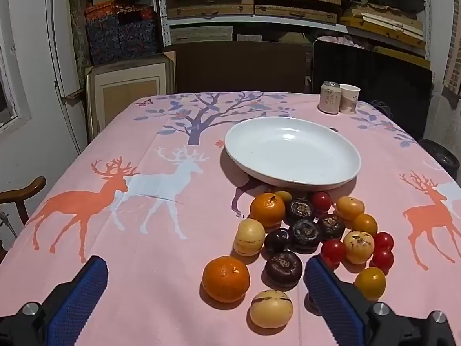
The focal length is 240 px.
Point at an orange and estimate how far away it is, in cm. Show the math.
Pixel: (225, 275)
Opposite edges: (213, 299), (237, 259)
Size in pixels = √((237 - 213)² + (299 - 259)²) = 47 px
Real size ≈ 4.5 cm
Depth = focal length · real size / size in pixels = 240 · 4.5 / 47 = 23.0 cm
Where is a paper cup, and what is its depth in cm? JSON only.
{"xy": [349, 90], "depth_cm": 58.5}
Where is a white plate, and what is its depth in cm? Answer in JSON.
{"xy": [282, 151], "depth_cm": 45.0}
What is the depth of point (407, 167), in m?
0.393
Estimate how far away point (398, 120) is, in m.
1.243
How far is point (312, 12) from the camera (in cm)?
107.4
